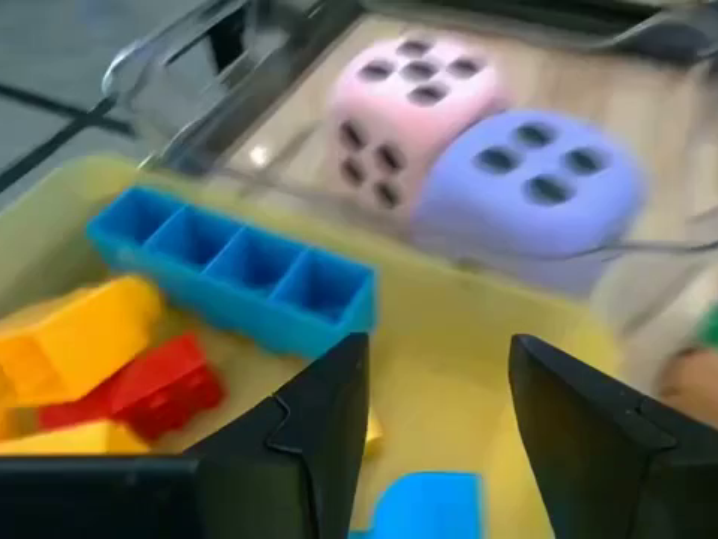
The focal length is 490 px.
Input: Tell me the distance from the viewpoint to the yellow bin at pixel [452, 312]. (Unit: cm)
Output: Roughly 20.9 cm.
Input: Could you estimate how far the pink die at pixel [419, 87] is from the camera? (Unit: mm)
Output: Roughly 240 mm.
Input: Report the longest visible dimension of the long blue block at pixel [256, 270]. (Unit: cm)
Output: It's about 13.0 cm long.
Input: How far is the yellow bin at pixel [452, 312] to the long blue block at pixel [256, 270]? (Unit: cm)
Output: Around 8.9 cm, point to point.
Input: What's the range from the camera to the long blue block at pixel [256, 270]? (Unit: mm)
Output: I'd estimate 216 mm.
